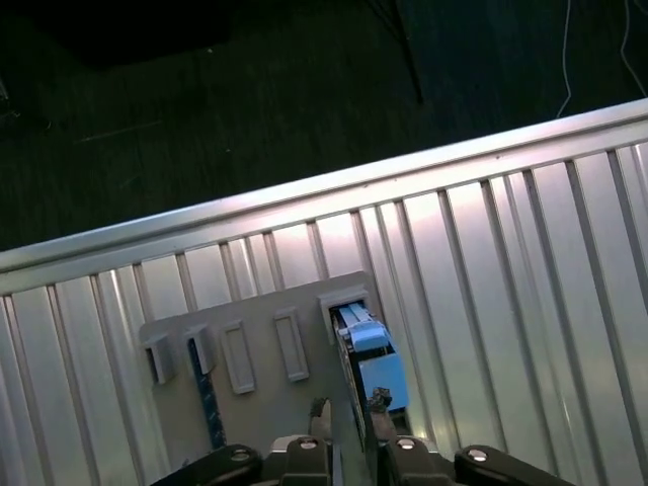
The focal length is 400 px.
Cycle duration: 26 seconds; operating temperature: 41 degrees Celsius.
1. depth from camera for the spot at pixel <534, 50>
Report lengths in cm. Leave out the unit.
120.9
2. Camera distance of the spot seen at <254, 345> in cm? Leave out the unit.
34.1
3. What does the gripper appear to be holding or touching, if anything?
Apparently a blue object
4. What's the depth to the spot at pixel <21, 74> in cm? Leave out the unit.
114.9
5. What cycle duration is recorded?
The recorded cycle duration is 26 seconds.
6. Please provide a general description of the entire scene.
The photo looks onto a ribbed metal surface that bears a flat grey plate with several raised rectangular features. A blue object is located at one side of the plate, close to the dark jaws of a gripper at the bottom edge. Beyond the metal surface, the background is very dark, with a few thin cables visible at the upper right.
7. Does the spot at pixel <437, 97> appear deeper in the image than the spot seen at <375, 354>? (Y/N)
Y.
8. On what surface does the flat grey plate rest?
The flat grey plate rests on a ribbed, silver metal surface.
